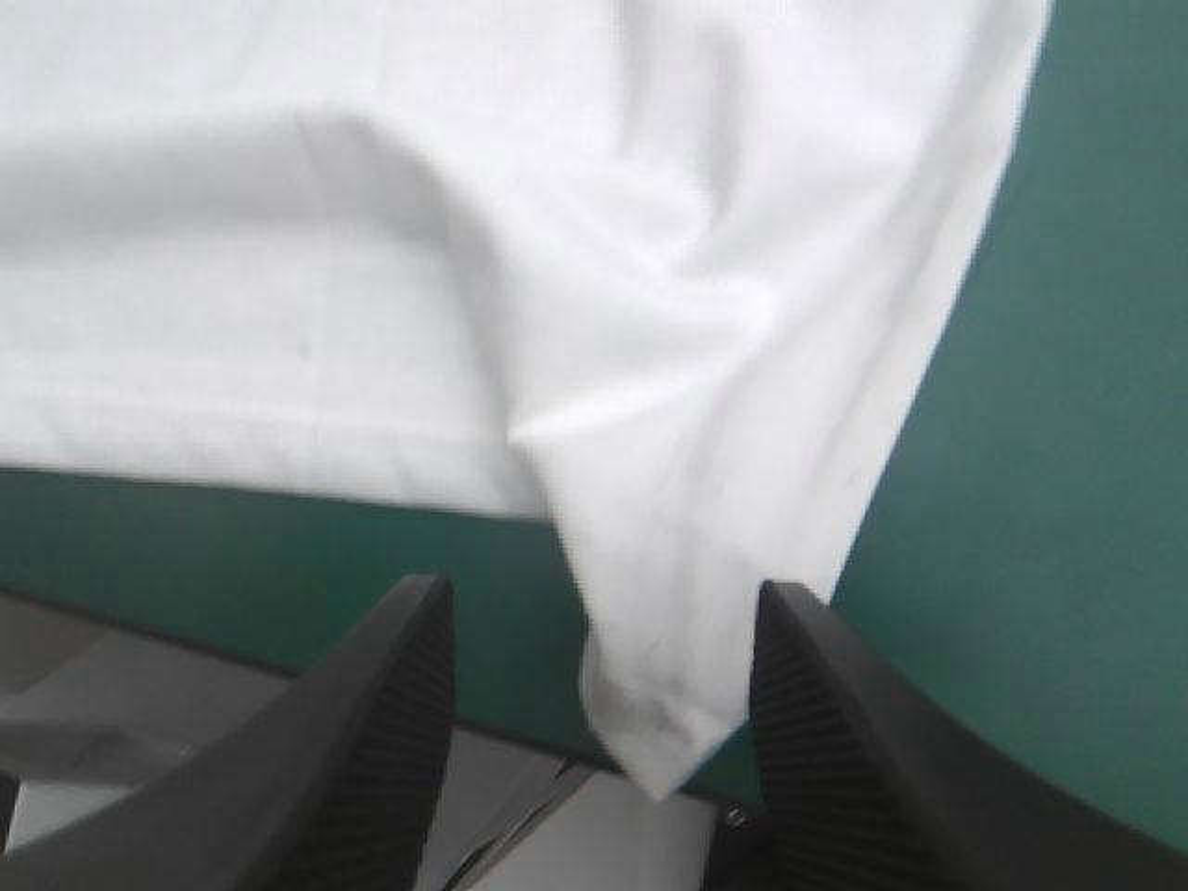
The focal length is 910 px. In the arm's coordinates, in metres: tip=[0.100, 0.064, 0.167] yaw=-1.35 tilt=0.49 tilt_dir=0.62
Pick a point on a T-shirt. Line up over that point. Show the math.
T-shirt: pixel (559, 279)
Going straight down, the gripper lands at: (668, 585)
Error right in the image: about -0.027 m
Error up in the image: about 0.068 m
Image right, in the arm's axes = (cos(yaw), sin(yaw)) = (cos(-1.35), sin(-1.35)) = (0.219, -0.976)
Image up, in the arm's axes = (-sin(yaw), cos(yaw)) = (0.976, 0.219)
Move = error right * image right + error up * image up = -0.027 * (0.219, -0.976) + 0.068 * (0.976, 0.219) = (0.060, 0.041) m
Target = tip + move = (0.100, 0.064) + (0.060, 0.041) = (0.160, 0.105) m
Distance to move = sqrt(0.060^2 + 0.041^2) = 0.073 m
Lined up to begin with (within 0.02 m)? 0.073 >= 0.02, so no
